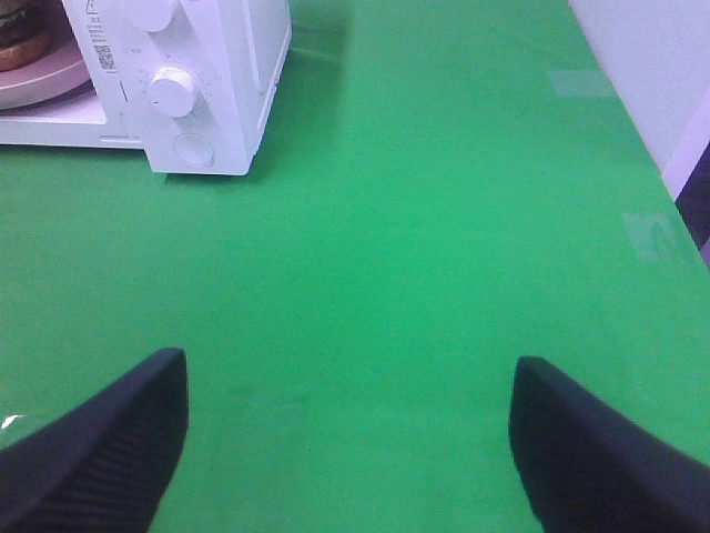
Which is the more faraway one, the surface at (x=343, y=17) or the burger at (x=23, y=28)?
The surface at (x=343, y=17).
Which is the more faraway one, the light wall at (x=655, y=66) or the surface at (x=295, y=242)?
The light wall at (x=655, y=66).
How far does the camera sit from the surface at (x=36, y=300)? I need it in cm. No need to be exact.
44 centimeters.
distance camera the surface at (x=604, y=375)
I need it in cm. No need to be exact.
40 centimeters.
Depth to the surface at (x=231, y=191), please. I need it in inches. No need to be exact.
21 inches.
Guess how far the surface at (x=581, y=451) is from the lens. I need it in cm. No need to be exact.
9 centimeters.
